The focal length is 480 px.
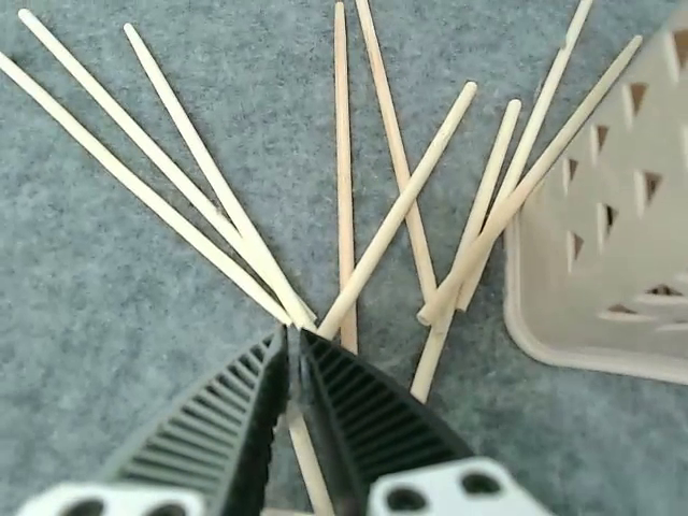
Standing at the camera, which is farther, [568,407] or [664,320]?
[568,407]

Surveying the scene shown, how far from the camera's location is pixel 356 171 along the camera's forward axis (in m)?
0.204

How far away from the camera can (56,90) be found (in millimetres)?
209

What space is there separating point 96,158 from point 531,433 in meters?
0.195

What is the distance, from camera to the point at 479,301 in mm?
185

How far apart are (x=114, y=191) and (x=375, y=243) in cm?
10.5

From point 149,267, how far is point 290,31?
0.428ft

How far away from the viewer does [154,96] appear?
0.693 feet

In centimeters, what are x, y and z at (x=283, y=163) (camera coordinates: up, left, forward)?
(4.0, 2.5, 20.3)

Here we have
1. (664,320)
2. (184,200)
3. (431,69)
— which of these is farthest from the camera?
(431,69)

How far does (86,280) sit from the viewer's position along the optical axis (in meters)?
0.177

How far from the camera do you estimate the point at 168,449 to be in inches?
3.37

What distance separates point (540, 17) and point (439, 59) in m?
0.063

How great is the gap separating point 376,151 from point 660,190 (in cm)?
11.8

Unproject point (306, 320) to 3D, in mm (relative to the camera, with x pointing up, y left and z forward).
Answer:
(-22, 13, 172)

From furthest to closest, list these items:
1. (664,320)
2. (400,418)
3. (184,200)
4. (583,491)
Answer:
1. (184,200)
2. (583,491)
3. (664,320)
4. (400,418)

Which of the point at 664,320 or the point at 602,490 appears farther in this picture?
the point at 602,490

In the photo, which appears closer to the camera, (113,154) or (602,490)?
(602,490)

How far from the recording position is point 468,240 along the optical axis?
19.4 centimetres

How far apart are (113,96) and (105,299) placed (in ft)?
0.303

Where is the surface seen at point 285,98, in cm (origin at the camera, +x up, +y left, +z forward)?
(7.1, 2.6, 21.6)

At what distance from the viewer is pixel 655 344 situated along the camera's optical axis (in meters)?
0.156

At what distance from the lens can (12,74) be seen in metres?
0.207
